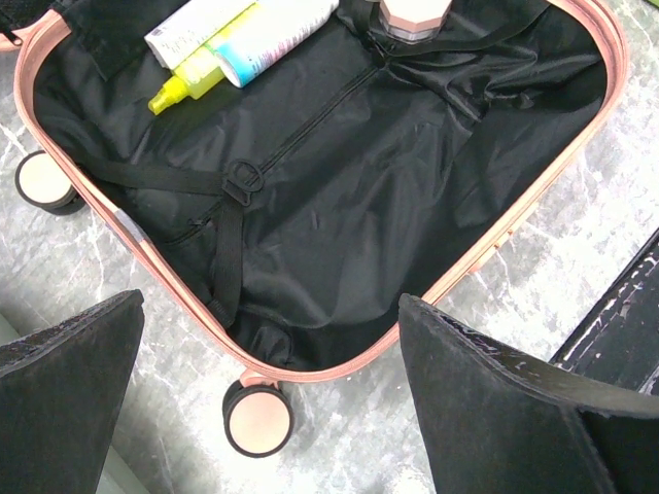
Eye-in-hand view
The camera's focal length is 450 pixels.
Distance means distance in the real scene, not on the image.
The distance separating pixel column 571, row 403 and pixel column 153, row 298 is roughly 40.0 cm.
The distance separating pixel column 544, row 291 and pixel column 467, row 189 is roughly 12.5 cm.
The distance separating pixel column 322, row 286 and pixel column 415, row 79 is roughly 23.6 cm.
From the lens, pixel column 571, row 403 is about 6.6 cm away.
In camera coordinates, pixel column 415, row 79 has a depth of 46.4 cm.
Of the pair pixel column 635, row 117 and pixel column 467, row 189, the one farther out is pixel column 635, row 117.
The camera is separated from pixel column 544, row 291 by 43.7 cm.
